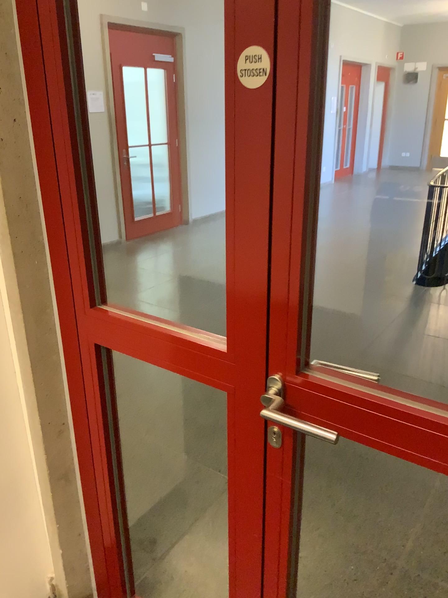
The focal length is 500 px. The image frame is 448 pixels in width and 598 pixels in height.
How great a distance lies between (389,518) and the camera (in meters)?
2.00

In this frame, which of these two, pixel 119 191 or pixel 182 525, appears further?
pixel 182 525

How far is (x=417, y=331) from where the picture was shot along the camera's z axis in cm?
362

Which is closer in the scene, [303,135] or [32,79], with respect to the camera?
[303,135]

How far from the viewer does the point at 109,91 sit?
4.88 feet

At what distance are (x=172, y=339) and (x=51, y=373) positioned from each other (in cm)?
45

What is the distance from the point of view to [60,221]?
1.17 meters

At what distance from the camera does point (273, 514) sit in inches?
40.7

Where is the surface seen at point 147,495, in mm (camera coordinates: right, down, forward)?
(-312, 830, 2037)

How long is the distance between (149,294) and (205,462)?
963 millimetres

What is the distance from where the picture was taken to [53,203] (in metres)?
1.17

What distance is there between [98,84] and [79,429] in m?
0.99

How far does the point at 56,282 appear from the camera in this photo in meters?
1.25

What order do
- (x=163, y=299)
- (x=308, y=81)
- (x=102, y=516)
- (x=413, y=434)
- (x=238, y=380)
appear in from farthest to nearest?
(x=163, y=299), (x=102, y=516), (x=238, y=380), (x=413, y=434), (x=308, y=81)

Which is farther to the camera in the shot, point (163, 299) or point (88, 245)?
point (163, 299)

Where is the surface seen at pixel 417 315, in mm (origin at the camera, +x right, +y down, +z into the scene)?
(1525, 179, 3896)

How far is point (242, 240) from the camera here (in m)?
0.87

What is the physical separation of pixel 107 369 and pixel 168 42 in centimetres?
109

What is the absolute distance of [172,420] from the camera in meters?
2.14

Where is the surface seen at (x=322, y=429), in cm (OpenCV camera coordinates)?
(16, 23, 83)

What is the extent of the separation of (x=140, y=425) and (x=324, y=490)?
2.87 feet

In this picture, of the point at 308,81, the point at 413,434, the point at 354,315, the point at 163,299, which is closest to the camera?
the point at 308,81

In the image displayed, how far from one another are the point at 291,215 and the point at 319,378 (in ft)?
1.00
